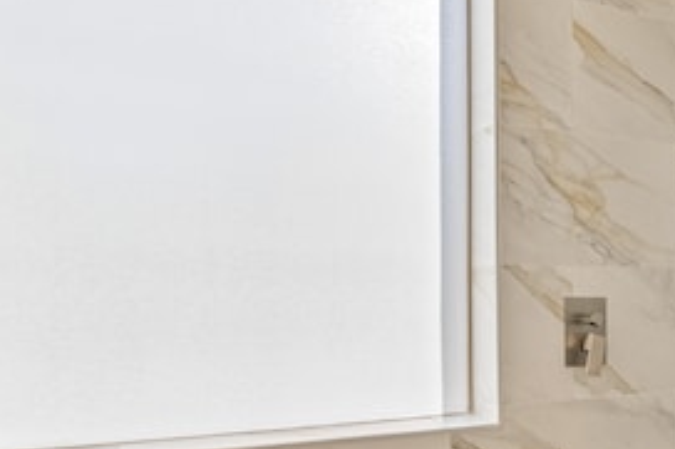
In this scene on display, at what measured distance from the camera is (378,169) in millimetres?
1631

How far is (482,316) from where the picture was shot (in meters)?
1.57

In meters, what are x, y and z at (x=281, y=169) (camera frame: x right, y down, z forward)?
(-0.10, -0.11, 1.57)

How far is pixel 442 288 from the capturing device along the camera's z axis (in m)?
1.65

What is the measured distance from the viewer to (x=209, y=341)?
1487 millimetres

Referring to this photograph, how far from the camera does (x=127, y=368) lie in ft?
4.69

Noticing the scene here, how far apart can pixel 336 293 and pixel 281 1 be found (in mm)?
610

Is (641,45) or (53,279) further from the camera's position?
(641,45)

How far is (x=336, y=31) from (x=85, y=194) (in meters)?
0.61

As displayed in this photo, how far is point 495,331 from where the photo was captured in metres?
1.53

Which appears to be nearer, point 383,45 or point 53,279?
point 53,279

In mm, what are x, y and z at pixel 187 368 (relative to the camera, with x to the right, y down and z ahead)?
(-280, 281, 1464)

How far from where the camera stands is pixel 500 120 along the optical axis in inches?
62.0

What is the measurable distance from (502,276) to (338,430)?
47 cm

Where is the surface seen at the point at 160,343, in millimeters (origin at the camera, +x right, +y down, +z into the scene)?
(-327, 231, 1456)

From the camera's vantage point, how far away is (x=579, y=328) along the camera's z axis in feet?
5.20

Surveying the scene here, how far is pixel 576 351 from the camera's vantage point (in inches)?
62.0

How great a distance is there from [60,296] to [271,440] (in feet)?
1.49

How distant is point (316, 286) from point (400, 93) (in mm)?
467

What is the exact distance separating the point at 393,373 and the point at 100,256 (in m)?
0.63
